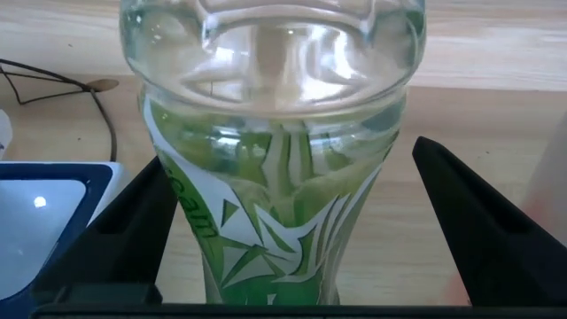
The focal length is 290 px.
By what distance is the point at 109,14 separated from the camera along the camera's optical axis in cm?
39.8

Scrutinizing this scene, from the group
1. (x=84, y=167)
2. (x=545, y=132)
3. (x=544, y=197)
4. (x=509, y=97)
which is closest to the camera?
(x=84, y=167)

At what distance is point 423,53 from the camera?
39.6 cm

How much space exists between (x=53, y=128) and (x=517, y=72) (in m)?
0.611

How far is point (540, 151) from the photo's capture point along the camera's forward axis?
0.300 m

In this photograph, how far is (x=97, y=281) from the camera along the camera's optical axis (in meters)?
0.063

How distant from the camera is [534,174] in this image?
0.275 metres

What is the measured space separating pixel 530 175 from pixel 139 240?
1.110ft

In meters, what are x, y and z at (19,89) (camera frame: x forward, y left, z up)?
(0.402, 0.367, 0.096)

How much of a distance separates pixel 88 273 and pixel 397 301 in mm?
178

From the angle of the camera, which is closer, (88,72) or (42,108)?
(42,108)

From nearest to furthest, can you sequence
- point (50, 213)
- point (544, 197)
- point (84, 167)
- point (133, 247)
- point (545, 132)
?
point (133, 247) < point (50, 213) < point (84, 167) < point (544, 197) < point (545, 132)

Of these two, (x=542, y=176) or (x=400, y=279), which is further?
(x=542, y=176)

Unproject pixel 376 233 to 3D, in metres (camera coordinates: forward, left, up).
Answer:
(0.221, -0.073, -0.058)

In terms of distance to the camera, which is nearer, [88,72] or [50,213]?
[50,213]

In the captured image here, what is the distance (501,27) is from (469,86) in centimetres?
8.1

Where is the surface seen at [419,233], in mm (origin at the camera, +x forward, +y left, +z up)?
(220, -106, -58)

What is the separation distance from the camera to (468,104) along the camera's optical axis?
378mm

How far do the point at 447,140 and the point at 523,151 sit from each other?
7.5cm

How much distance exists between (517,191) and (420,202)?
0.096 m

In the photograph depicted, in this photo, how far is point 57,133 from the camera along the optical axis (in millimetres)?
328

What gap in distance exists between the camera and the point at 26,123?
0.344m

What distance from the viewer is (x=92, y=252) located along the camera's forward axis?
2.70 inches
